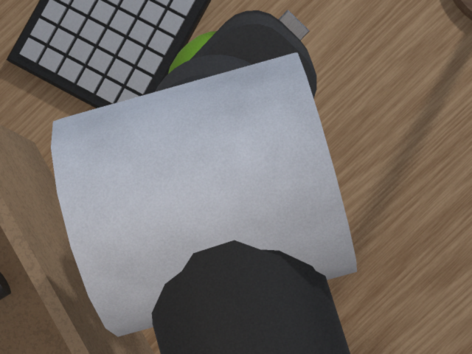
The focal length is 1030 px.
Query: Can you tell how far the spot at (436, 200) is from the camera? (Unit: meters) No need to be exact. Reply in plain English.
Result: Depth: 0.86m.
Query: Kindly provide the distance between the spot at (436, 200) and the spot at (252, 265). (Unit: meters) No need to be exact. Reply in plain English.
Result: ~0.51m
Query: I want to know how far the spot at (3, 281) is from the spot at (344, 310). (Unit: meters) No need to be exact. Reply in plain English.
Result: approx 0.29m
Query: What's the depth to the spot at (344, 310)? (Unit: meters) No need to be exact. Reply in plain English.
Result: It's roughly 0.86m from the lens.
Query: Looking at this photo, would you say the spot at (3, 281) is nearer to the camera than the spot at (223, 272)? Reply YES or NO.
Result: NO.
Query: Distance of the spot at (167, 55) relative to the spot at (223, 272)? (Unit: meters) No need to be exact. Reply in plain English.
Result: Roughly 0.52m in a straight line.
